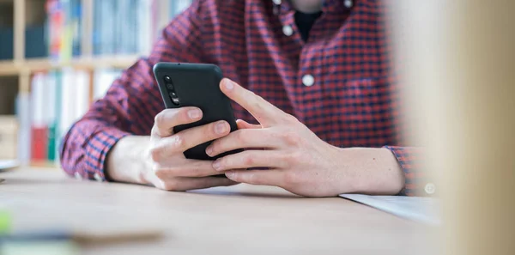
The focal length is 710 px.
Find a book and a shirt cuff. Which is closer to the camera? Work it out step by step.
Book: pixel (39, 118), depth ≈ 252.5 cm
Shirt cuff: pixel (99, 152), depth ≈ 117.4 cm
Depths: 117.4 < 252.5
Closer: shirt cuff
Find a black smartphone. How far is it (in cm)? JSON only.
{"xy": [195, 95], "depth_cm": 89.7}
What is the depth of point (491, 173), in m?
0.419
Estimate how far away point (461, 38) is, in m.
0.421
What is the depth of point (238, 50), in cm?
151.6
